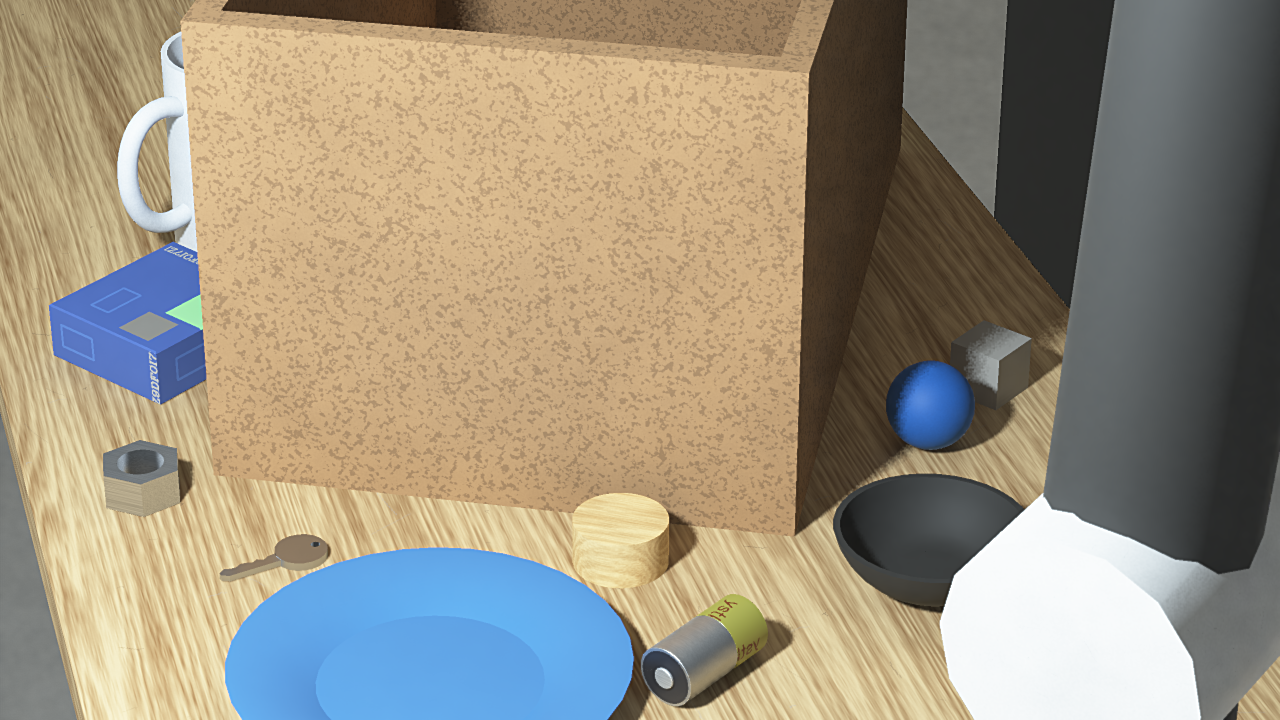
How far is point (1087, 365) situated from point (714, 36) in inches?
29.59

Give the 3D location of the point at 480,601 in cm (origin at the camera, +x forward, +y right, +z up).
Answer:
(137.7, -6.6, -10.0)

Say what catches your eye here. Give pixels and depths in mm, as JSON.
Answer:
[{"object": "cube", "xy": [993, 363], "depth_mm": 1515}, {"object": "bowl", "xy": [919, 532], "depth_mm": 1426}]

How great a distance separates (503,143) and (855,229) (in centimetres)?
25.6

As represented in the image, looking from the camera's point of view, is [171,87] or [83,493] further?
[171,87]

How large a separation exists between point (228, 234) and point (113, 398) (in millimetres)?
156

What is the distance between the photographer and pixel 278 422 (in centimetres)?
145.5

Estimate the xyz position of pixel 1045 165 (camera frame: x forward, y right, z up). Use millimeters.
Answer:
(2183, 266, 127)

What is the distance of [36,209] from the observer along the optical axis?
5.557 ft

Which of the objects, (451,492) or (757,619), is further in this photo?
(451,492)

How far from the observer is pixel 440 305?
1410 mm

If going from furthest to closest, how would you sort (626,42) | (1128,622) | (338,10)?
(626,42), (338,10), (1128,622)

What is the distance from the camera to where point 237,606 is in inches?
54.64

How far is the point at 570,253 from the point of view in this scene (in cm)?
138.5

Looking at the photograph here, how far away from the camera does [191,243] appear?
164.3 centimetres

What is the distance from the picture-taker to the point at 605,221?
4.510ft

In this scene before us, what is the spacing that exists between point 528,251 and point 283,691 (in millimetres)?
212

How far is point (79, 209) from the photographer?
1694mm
